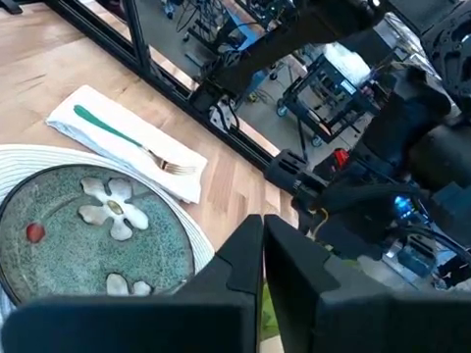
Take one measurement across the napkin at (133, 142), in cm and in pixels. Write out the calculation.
Actual span ~ 23.9 cm
Edge pixels: (62, 102), (199, 180)
Span in pixels = sqrt((199 - 62)**2 + (180 - 102)**2) = 158 px
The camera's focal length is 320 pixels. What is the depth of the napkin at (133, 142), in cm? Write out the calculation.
Depth = focal length * actual span / span in pixels = 320 * 23.9 / 158 = 48.4 cm
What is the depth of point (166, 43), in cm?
292.8
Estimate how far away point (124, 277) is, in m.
0.338
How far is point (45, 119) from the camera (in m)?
0.423
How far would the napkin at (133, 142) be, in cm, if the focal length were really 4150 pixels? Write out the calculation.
Depth = focal length * actual span / span in pixels = 4150 * 23.9 / 158 = 627.8 cm
